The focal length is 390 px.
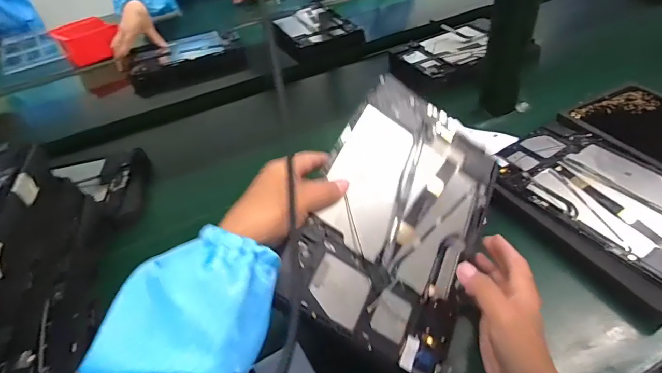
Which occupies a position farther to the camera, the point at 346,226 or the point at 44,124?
the point at 44,124

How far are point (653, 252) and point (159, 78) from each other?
0.873 meters

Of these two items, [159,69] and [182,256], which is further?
[159,69]

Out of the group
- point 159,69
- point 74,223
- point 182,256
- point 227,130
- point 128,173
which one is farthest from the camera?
point 227,130

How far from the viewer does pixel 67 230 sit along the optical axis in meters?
0.415

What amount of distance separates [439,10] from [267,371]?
146.6 centimetres

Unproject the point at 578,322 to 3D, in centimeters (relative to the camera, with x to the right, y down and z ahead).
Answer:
(23.4, 12.8, 35.1)

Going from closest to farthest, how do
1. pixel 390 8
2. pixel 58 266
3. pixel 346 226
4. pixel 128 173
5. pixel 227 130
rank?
pixel 346 226, pixel 58 266, pixel 128 173, pixel 227 130, pixel 390 8

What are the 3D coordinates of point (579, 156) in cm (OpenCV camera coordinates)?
(31.3, -3.7, 47.6)

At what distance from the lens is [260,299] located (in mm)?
230

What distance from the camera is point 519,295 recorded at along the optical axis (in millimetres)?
284

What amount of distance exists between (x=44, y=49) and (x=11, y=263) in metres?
0.941

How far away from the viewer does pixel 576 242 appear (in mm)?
386

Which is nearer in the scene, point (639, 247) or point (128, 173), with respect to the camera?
point (639, 247)

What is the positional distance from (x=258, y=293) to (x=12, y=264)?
23.7 cm

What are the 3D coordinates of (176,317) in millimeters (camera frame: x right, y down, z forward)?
(-83, 71, 212)

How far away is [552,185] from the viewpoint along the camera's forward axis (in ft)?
1.458

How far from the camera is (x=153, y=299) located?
220mm

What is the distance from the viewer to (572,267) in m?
0.393

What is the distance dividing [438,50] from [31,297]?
70.9 cm

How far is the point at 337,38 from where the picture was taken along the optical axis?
2.768 ft

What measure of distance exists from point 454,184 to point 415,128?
64mm

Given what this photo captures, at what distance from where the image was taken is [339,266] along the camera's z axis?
0.286m
